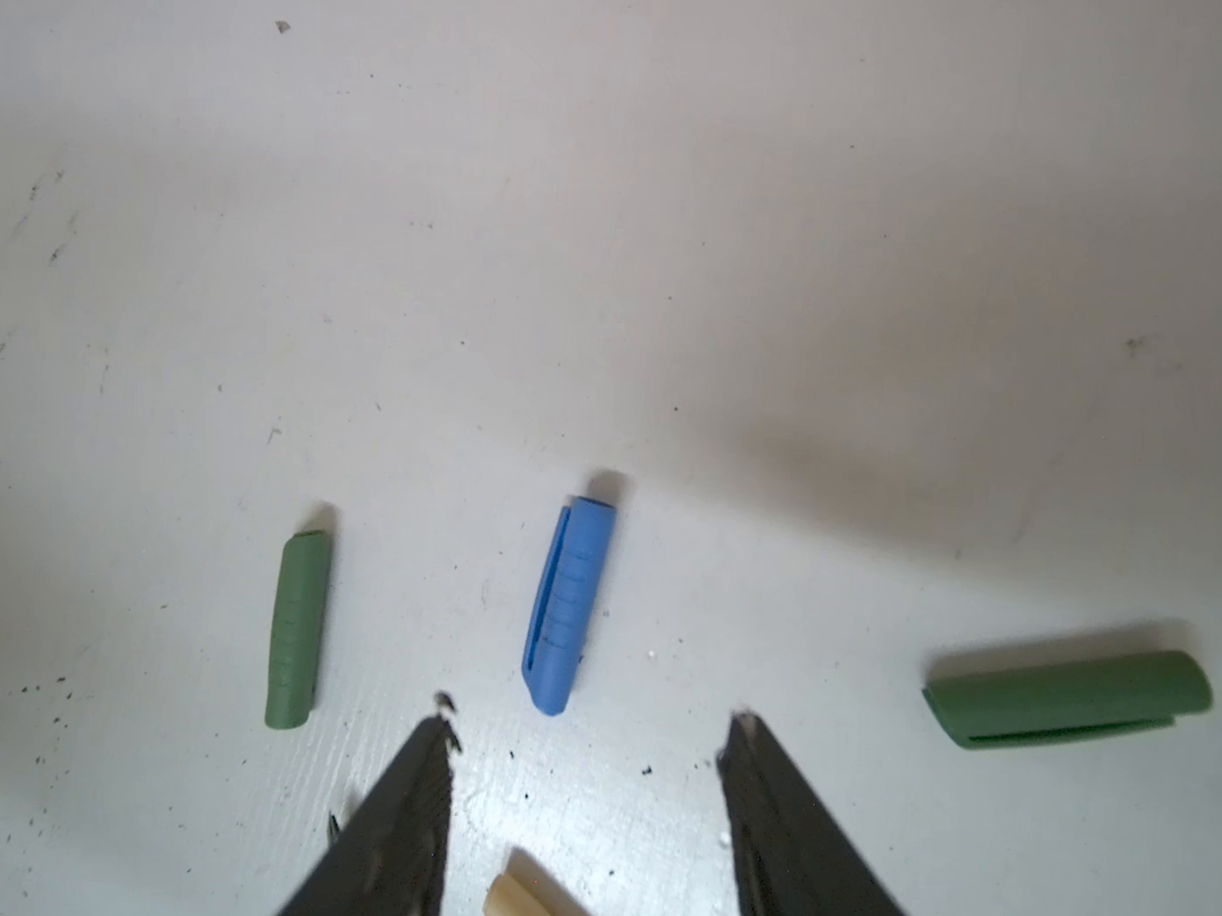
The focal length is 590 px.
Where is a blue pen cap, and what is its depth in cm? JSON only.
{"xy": [582, 537], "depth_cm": 17.2}
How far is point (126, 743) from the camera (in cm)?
21.2
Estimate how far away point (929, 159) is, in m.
0.17
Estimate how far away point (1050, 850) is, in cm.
14.7
